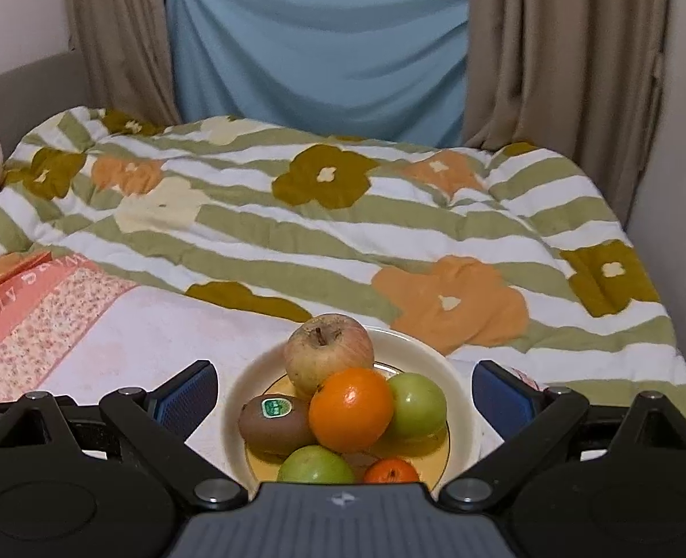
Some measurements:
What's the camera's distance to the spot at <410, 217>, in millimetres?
860 mm.

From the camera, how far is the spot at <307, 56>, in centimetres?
139.0 cm.

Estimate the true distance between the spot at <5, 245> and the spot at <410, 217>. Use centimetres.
98.4 cm.

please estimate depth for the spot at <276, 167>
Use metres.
1.083 m.

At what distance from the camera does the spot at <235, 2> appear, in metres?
1.311 m.

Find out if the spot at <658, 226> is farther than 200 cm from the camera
No.

